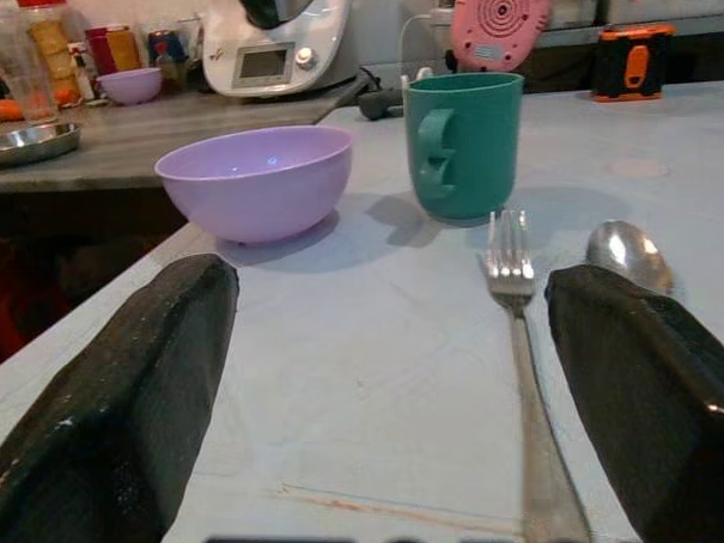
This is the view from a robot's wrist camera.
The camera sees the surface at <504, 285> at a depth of 10.1 inches.
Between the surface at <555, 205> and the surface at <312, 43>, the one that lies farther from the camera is the surface at <312, 43>.
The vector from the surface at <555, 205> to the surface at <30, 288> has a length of 42.0 inches.
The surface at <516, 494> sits 6.2 inches from the camera.
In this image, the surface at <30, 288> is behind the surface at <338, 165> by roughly 27.3 inches.
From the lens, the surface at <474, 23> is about 25.9 inches away.
